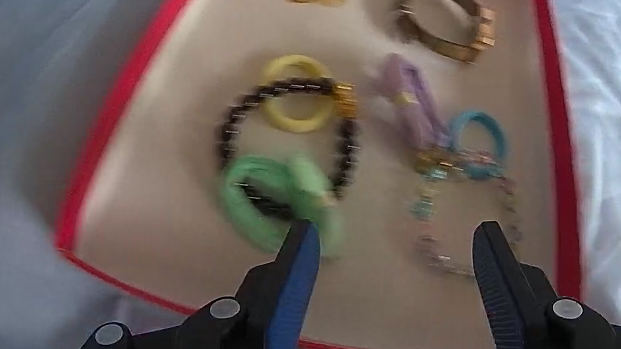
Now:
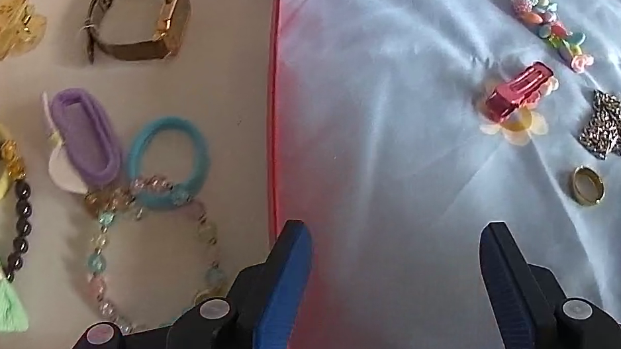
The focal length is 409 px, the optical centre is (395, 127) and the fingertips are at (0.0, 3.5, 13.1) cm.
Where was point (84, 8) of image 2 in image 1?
out of view
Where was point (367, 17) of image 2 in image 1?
[585, 81]
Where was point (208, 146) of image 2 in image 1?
[506, 142]
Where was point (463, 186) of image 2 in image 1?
out of view
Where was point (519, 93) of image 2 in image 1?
out of view
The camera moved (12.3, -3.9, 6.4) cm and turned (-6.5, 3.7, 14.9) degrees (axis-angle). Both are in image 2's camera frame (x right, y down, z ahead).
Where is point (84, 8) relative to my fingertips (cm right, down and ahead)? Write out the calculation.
Match in image 1: out of view, so can't triangulate
Depth by eye ~ 16.8 cm
Right of the camera ~ -17.0 cm
Down from the camera ~ -6.4 cm
From the fingertips = (right, down, depth) - fingertips = (-17.0, -6.4, 16.8) - (0.0, 3.5, 13.1) = (-17.0, -9.9, 3.7) cm
Would the fingertips close on that exact spot? no
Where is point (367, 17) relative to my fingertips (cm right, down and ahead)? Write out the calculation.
Match in image 1: (585, 81)
Lens distortion: too large to triangulate
Depth by eye ~ 22.5 cm
Right of the camera ~ -1.6 cm
Down from the camera ~ -6.2 cm
From the fingertips = (right, down, depth) - fingertips = (-1.6, -6.2, 22.5) - (0.0, 3.5, 13.1) = (-1.6, -9.7, 9.4) cm
Would the fingertips close on that exact spot? no
